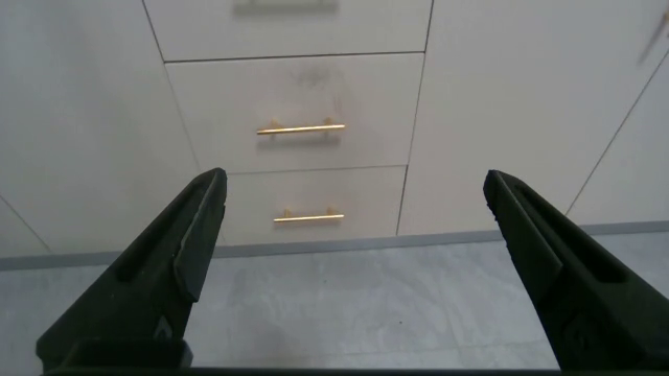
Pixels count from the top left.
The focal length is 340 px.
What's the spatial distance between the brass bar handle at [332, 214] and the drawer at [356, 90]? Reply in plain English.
I get 0.267 meters.
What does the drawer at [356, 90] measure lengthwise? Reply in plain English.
It measures roughly 0.355 meters.
